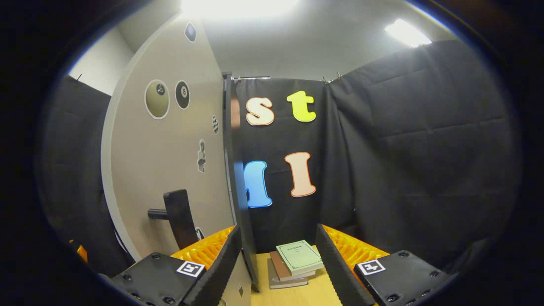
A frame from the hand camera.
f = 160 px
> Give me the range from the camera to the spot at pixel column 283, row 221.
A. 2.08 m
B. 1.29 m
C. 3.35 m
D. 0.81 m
D.
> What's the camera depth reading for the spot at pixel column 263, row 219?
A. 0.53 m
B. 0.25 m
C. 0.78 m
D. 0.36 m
C.
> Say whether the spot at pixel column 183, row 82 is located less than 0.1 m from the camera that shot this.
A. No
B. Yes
A.
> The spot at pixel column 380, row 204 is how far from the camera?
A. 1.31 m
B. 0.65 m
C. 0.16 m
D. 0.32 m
B.
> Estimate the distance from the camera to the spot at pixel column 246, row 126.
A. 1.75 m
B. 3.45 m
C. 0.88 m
C.
